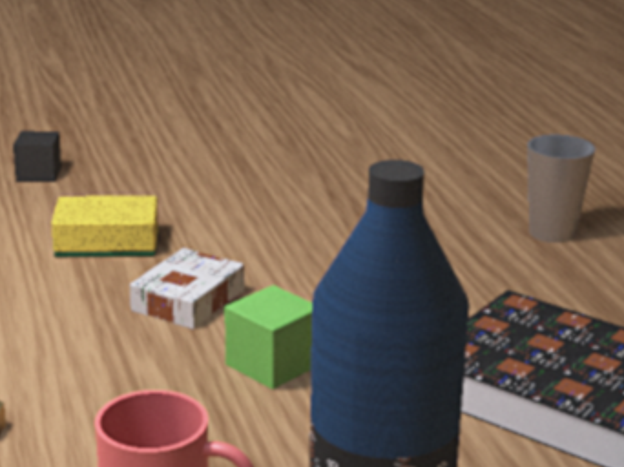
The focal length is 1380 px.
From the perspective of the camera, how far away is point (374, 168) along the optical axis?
74.9cm

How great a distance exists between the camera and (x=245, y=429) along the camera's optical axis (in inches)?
42.41

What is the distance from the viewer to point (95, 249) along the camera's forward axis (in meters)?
1.34

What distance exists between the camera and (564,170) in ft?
4.44

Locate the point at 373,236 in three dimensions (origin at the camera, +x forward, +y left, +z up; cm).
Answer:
(74.7, -3.3, -0.1)

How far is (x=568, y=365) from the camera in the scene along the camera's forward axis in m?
1.11

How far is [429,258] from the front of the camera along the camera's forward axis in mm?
751

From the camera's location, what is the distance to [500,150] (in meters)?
1.62

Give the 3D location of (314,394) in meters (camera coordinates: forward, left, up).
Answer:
(0.792, -0.002, -0.093)

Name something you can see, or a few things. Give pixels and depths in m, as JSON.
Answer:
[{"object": "block", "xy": [37, 155], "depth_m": 1.503}, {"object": "book", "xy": [601, 389], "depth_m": 1.076}, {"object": "cup", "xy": [557, 185], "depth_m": 1.363}, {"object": "bottle", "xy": [384, 433], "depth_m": 0.767}]

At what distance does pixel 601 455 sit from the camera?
1041mm
